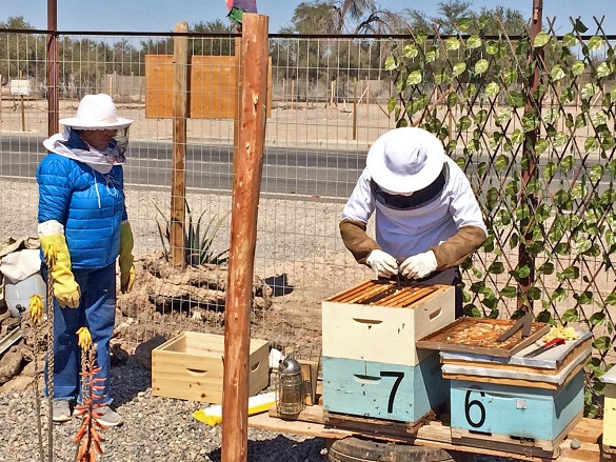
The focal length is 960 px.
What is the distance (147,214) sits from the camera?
45.1 feet

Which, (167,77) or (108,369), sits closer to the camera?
(108,369)

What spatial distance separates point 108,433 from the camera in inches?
236

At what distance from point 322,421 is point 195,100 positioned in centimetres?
401

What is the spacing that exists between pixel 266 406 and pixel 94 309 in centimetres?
142

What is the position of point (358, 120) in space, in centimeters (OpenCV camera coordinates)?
(50, -109, 945)

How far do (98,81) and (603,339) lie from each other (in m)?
4.78

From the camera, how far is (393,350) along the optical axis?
4.30m

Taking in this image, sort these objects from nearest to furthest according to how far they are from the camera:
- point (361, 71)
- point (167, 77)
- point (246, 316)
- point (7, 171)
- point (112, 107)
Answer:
point (246, 316), point (112, 107), point (361, 71), point (167, 77), point (7, 171)

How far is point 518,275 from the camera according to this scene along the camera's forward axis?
5960mm

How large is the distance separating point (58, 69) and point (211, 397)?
3213 millimetres

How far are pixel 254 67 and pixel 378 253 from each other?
4.86 ft

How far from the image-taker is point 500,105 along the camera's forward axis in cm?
597

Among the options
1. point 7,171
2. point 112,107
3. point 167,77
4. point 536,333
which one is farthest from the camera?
point 7,171

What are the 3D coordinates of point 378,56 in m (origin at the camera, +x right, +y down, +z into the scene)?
(0.51, -1.28, 6.98)

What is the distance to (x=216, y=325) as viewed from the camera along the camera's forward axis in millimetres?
7865

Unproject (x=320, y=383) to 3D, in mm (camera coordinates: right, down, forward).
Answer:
(76, 925, 5798)

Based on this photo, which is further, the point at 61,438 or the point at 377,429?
the point at 61,438

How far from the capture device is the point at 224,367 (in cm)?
390

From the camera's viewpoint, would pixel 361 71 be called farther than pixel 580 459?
Yes

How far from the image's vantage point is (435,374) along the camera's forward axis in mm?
4591

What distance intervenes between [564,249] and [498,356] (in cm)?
184

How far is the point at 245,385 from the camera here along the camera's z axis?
3.91 metres
